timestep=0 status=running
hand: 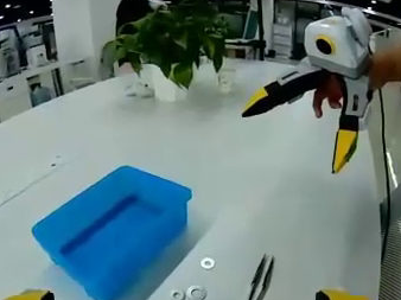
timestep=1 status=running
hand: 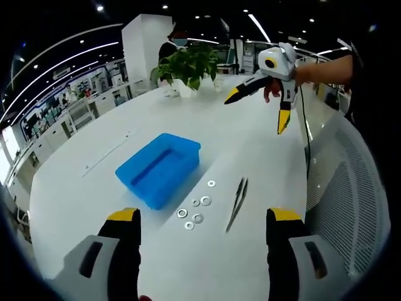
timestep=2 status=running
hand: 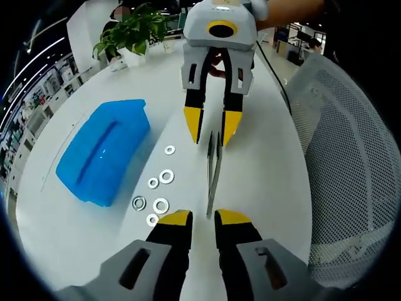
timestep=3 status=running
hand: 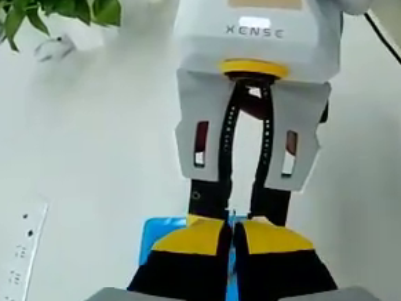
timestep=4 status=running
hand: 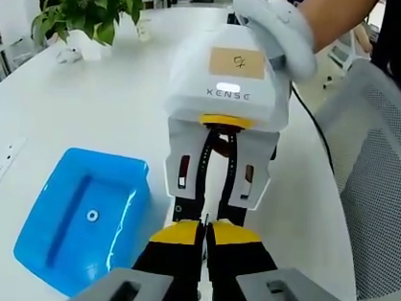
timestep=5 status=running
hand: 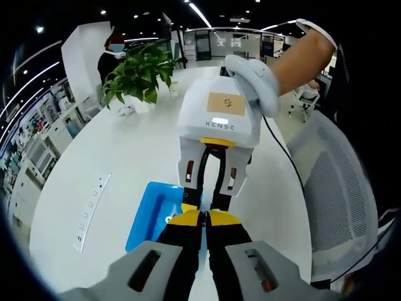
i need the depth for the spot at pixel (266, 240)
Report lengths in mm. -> 203 millimeters
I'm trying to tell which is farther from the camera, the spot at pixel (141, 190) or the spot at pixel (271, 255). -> the spot at pixel (141, 190)
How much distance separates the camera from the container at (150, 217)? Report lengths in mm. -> 253 millimeters
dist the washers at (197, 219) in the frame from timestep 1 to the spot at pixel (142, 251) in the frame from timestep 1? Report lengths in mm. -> 118 millimeters
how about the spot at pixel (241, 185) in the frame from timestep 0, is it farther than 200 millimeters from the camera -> yep
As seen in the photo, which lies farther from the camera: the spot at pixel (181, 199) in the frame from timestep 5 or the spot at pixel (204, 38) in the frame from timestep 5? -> the spot at pixel (204, 38) in the frame from timestep 5
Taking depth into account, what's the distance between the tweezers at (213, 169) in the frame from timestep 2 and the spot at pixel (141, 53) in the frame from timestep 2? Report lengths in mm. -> 598 millimeters
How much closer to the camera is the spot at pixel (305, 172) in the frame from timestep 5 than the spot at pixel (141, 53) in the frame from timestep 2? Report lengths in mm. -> 107 millimeters
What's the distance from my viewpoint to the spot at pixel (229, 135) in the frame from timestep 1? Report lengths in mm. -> 404 millimeters
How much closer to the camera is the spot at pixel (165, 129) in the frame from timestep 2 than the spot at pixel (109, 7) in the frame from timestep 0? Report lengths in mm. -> 2549 millimeters
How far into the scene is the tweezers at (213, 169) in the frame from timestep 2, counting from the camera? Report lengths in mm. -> 166 millimeters
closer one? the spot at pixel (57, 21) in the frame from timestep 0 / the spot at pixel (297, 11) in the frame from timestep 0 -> the spot at pixel (57, 21) in the frame from timestep 0
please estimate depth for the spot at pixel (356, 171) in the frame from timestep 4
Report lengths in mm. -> 264 millimeters
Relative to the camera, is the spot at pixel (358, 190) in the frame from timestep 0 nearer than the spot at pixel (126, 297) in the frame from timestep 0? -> nope
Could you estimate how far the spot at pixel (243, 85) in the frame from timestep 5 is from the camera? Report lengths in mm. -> 88 millimeters
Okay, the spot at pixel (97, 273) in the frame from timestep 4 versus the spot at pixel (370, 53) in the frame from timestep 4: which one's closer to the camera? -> the spot at pixel (97, 273) in the frame from timestep 4
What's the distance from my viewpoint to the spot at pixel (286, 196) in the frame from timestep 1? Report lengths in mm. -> 221 millimeters
